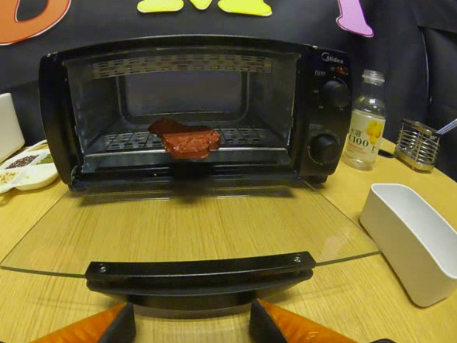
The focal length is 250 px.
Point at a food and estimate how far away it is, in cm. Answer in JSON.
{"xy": [185, 139], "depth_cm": 26.1}
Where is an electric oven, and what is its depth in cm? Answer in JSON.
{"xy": [199, 110], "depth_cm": 43.8}
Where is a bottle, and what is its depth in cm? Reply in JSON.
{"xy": [366, 123], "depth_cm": 29.7}
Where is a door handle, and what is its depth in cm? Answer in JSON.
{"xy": [199, 272], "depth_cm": 13.3}
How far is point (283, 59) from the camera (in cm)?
21.8
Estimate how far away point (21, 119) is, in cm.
48.1
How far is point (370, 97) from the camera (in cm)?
28.2
